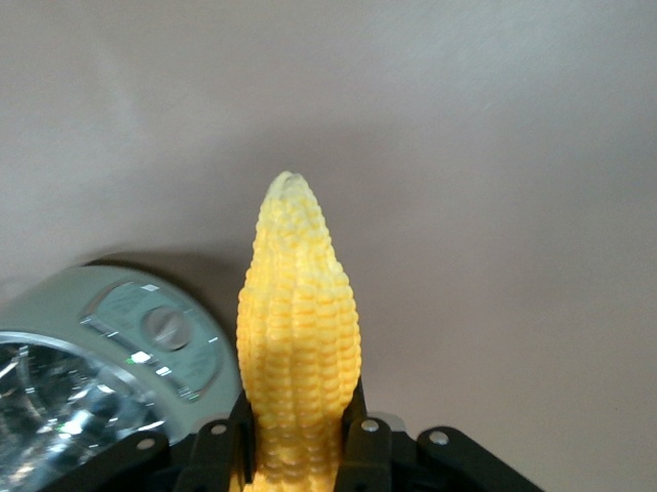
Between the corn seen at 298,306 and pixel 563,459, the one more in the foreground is the corn seen at 298,306.
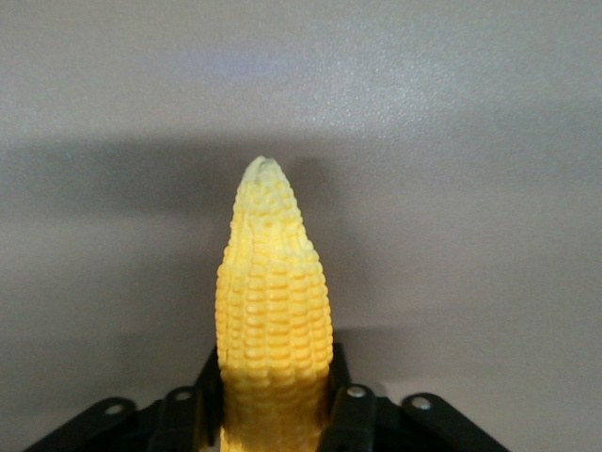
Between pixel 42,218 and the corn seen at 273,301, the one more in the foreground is the corn seen at 273,301.
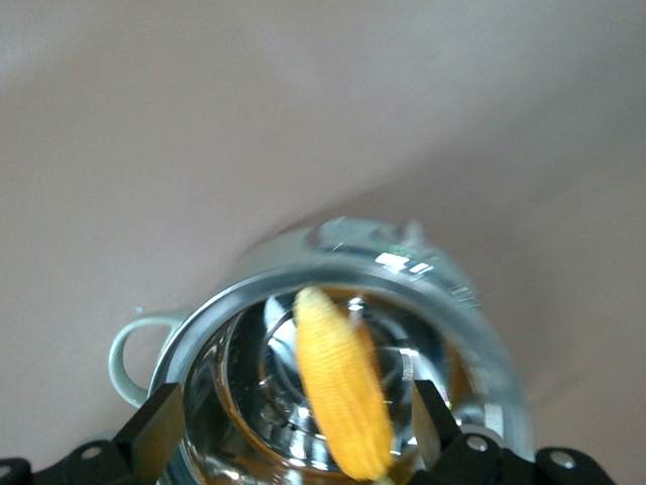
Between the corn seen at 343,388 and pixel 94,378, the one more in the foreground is the corn seen at 343,388.
